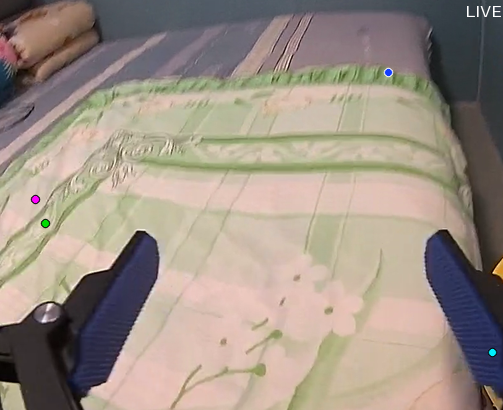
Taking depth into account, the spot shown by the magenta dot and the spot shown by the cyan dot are 0.804 m apart.
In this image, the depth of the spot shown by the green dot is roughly 0.631 m.
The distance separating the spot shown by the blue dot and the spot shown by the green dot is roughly 0.838 m.
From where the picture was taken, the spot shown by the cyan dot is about 0.069 m away.
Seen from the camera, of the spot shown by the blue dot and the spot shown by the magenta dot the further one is the spot shown by the blue dot.
